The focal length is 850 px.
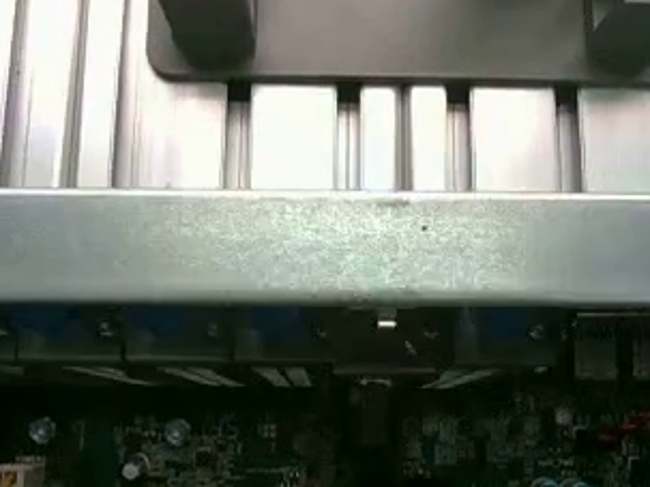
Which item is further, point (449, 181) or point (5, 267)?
point (449, 181)

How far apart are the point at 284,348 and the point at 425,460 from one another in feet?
0.388

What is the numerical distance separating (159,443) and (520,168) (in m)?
0.155

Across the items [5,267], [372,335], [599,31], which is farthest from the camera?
[599,31]

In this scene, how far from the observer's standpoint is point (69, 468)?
0.261 meters

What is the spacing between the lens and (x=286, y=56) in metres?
0.308

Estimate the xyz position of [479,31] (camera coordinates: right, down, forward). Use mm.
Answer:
(57, -78, 310)

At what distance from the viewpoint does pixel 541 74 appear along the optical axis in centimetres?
30.6

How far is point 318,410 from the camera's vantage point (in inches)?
10.39

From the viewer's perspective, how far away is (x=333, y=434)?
0.263 meters

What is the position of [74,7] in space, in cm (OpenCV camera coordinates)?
(-9.4, -8.8, 31.9)

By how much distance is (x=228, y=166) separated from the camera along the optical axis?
0.308m

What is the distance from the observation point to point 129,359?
0.160 m

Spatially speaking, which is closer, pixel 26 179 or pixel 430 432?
pixel 430 432

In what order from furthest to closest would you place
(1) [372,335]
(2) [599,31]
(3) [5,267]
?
(2) [599,31], (1) [372,335], (3) [5,267]

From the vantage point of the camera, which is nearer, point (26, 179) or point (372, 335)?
point (372, 335)

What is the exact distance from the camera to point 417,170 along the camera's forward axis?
0.990 feet

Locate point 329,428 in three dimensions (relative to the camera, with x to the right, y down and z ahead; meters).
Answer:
(0.001, 0.057, 0.263)

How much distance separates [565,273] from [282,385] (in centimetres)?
13.6

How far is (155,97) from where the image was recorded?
310mm

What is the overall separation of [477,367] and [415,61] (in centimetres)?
16.9

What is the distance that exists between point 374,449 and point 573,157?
129 mm

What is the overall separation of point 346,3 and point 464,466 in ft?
0.558
